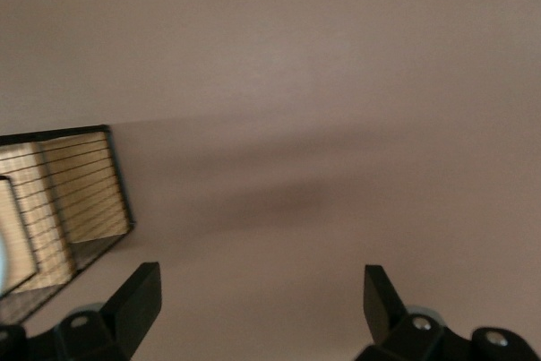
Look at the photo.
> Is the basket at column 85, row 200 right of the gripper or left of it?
Left!
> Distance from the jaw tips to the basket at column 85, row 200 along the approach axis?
Something like 0.249 metres.
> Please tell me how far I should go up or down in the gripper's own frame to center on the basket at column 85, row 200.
Move the gripper 0.032 metres down.
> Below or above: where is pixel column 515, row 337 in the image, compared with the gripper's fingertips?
Pixel column 515, row 337 appears below the gripper's fingertips in the image.
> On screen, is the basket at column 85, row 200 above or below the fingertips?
In the 2D image, the basket at column 85, row 200 is above the fingertips.
